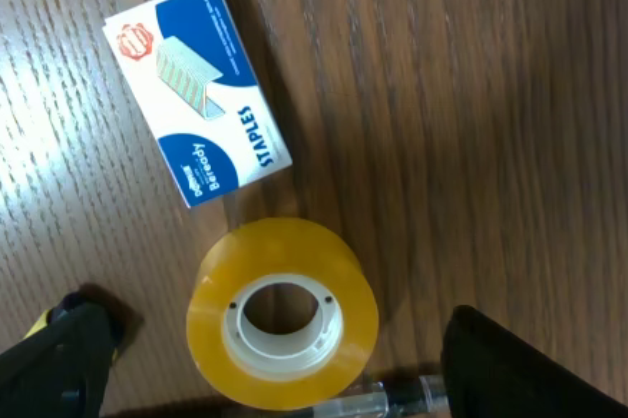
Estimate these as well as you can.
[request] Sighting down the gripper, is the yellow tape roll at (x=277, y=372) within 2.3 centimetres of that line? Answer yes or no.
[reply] No.
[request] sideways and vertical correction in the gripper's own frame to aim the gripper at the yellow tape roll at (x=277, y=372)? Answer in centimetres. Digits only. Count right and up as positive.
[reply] [0.2, -4.5]
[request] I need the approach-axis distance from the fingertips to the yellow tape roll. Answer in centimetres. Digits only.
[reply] 2.7
